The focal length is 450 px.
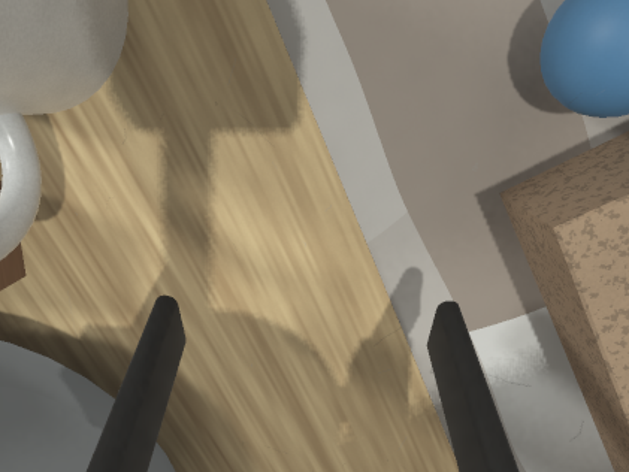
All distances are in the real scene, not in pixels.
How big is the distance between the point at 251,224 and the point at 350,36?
68mm

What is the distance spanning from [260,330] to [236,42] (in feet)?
0.33

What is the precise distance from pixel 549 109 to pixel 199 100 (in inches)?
4.36

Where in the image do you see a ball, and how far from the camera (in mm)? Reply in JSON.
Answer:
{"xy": [628, 38], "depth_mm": 106}

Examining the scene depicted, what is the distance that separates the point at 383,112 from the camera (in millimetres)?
148

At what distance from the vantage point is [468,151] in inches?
5.89

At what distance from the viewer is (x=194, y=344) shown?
0.18 m

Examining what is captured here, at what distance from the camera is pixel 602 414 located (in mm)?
155

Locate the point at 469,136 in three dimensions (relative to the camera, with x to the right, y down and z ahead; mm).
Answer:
(50, -32, 148)

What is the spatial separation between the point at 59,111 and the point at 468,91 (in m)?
0.13

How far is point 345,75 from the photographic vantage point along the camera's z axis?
0.14 meters

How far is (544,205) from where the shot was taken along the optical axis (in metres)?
0.13

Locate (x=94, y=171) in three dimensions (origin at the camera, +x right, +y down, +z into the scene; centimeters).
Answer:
(-7.7, -2.2, 15.7)

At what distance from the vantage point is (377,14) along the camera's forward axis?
140 mm

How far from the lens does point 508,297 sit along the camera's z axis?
0.16 metres
